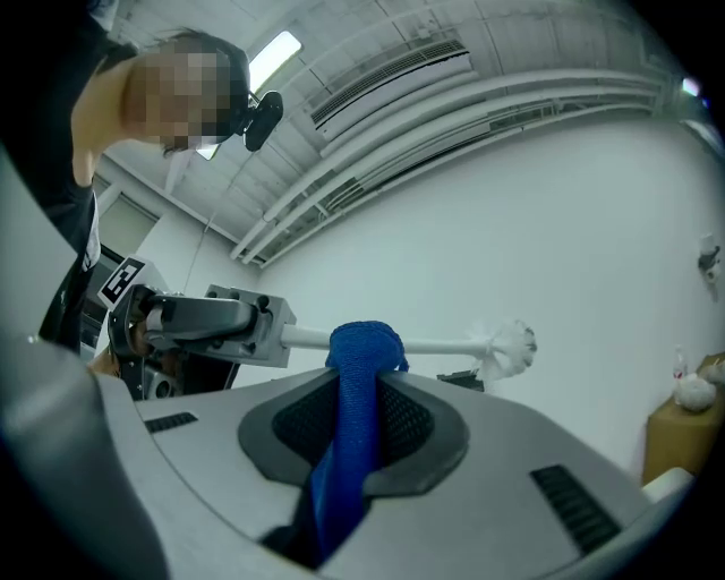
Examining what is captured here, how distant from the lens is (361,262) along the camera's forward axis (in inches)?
48.01

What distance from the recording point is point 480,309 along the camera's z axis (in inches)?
26.12

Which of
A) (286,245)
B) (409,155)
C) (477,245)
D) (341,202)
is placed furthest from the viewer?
(286,245)

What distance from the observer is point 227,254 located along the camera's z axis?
2.002 meters

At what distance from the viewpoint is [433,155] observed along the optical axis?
118.0 cm

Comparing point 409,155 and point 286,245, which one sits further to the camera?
point 286,245

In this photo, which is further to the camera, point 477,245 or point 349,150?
point 349,150

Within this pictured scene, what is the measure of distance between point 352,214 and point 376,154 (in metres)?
0.580

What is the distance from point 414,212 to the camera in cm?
113.5

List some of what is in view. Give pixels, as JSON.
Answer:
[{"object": "blue cloth", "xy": [361, 392]}, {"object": "handle", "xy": [436, 344]}]

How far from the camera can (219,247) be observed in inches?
75.59

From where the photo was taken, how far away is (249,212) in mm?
1872

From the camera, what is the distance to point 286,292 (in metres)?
1.670

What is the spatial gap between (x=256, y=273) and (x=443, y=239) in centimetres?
246.5

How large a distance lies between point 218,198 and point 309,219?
3.982 feet

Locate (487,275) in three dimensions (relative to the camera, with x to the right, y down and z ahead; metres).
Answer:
(0.603, -0.044, 0.698)

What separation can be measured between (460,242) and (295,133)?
1663mm

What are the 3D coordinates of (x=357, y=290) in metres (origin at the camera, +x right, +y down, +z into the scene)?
(-0.016, 0.036, 1.132)
